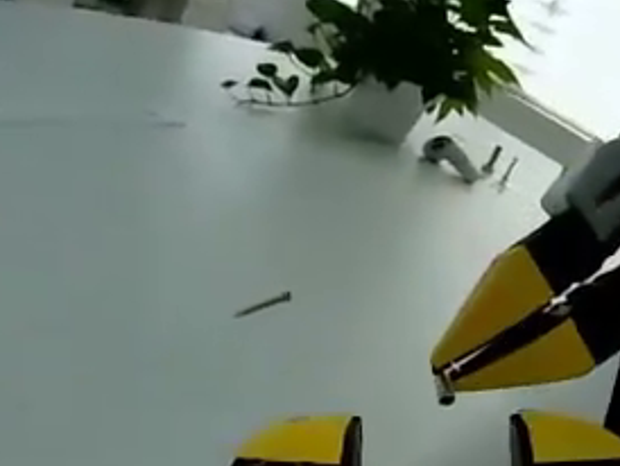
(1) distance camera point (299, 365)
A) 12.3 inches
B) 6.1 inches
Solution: A
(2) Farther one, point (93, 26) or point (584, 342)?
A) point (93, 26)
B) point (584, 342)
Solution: A
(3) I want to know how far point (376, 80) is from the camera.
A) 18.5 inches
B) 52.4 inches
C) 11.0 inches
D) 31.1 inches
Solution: D
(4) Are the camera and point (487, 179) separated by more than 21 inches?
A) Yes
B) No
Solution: A
